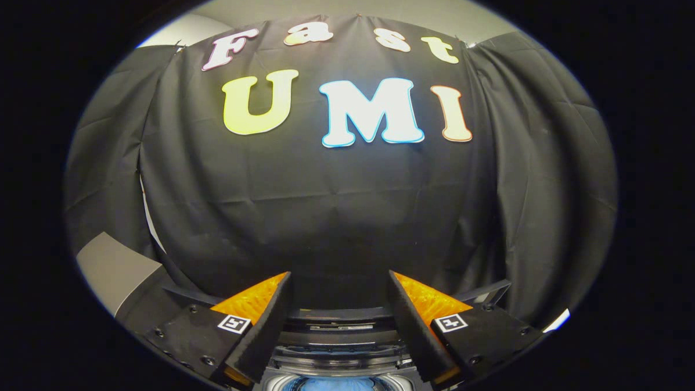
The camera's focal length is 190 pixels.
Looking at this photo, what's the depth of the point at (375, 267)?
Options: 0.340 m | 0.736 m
0.736 m
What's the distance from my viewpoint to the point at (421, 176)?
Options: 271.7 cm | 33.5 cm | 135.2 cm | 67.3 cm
67.3 cm
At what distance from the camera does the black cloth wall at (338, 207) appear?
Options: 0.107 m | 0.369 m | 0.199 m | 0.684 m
0.684 m
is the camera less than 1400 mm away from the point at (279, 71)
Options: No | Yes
Yes
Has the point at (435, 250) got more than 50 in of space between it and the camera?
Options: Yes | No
No
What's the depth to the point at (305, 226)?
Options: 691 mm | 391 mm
691 mm
